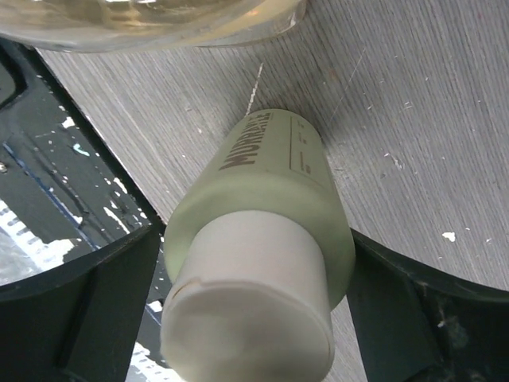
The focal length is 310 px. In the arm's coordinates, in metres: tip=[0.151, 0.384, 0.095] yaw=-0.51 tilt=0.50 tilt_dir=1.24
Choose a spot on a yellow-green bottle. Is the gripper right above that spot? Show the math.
Yellow-green bottle: at (270, 192)
Spot straight below the gripper: (245, 232)
Gap right in the picture ≈ 0.012 m
Gap up in the picture ≈ 0.035 m
Picture right, in the arm's axes = (cos(yaw), sin(yaw)) = (cos(-0.51), sin(-0.51)) = (0.873, -0.488)
Picture up, in the arm's axes = (-sin(yaw), cos(yaw)) = (0.488, 0.873)
Move = gap right × picture right + gap up × picture up = 0.012 × (0.873, -0.488) + 0.035 × (0.488, 0.873) = (0.028, 0.025) m
New position = tip + move = (0.151, 0.384) + (0.028, 0.025) = (0.179, 0.409) m
Length of the move = √(0.028² + 0.025²) = 0.038 m
Lined up (within 0.02 m)? 0.038 ≥ 0.02, so no
